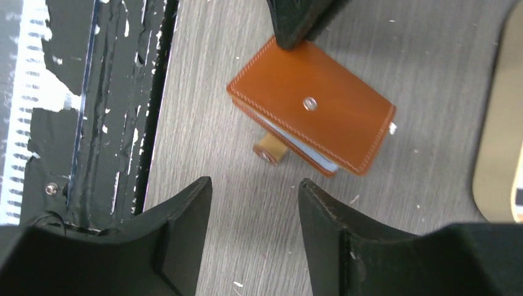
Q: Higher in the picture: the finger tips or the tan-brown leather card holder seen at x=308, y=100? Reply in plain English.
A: The tan-brown leather card holder seen at x=308, y=100 is higher in the picture.
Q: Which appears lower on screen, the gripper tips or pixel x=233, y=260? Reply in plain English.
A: In the photo, pixel x=233, y=260 appears lower than the gripper tips.
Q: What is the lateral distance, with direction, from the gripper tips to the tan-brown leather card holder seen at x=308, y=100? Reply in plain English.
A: Something like 1.4 inches to the right.
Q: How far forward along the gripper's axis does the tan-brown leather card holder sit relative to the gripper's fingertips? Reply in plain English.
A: The tan-brown leather card holder is 2.2 inches ahead.
